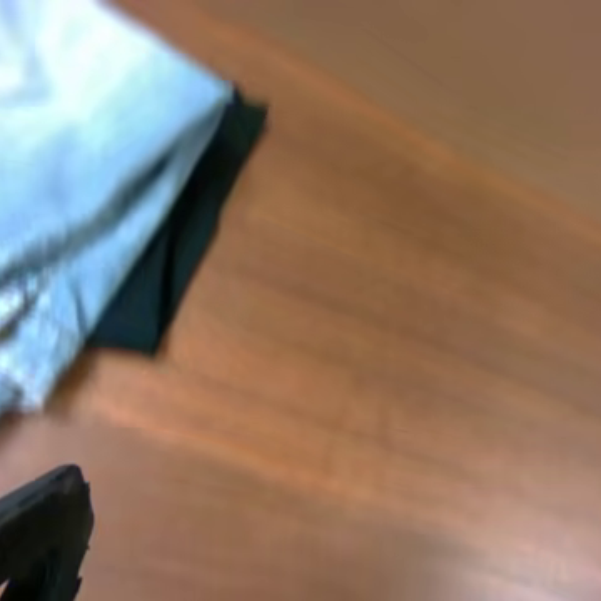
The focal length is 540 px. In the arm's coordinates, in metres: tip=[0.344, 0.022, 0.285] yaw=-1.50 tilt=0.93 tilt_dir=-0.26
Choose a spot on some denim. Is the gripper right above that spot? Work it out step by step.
Denim: pixel (19, 117)
Where the gripper would land: (168, 522)
Offset right in the picture ≈ -0.128 m
Offset up in the picture ≈ 0.229 m
Picture right, in the arm's axes = (cos(yaw), sin(yaw)) = (cos(-1.50), sin(-1.50)) = (0.071, -0.997)
Picture up, in the arm's axes = (-sin(yaw), cos(yaw)) = (0.997, 0.071)
Move = offset right × picture right + offset up × picture up = -0.128 × (0.071, -0.997) + 0.229 × (0.997, 0.071) = (0.219, 0.144) m
Target = tip + move = (0.344, 0.022) + (0.219, 0.144) = (0.563, 0.166) m
Length of the move = √(0.219² + 0.144²) = 0.262 m
Lined up (within 0.02 m)? 0.262 ≥ 0.02, so no
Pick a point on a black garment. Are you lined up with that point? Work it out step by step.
Black garment: pixel (131, 328)
Where the gripper would land: (168, 522)
Offset right in the picture ≈ -0.043 m
Offset up in the picture ≈ 0.119 m
Picture right, in the arm's axes = (cos(yaw), sin(yaw)) = (cos(-1.50), sin(-1.50)) = (0.071, -0.997)
Picture up, in the arm's axes = (-sin(yaw), cos(yaw)) = (0.997, 0.071)
Move = offset right × picture right + offset up × picture up = -0.043 × (0.071, -0.997) + 0.119 × (0.997, 0.071) = (0.116, 0.051) m
Target = tip + move = (0.344, 0.022) + (0.116, 0.051) = (0.460, 0.073) m
Length of the move = √(0.116² + 0.051²) = 0.127 m
Lined up (within 0.02 m)? 0.127 ≥ 0.02, so no
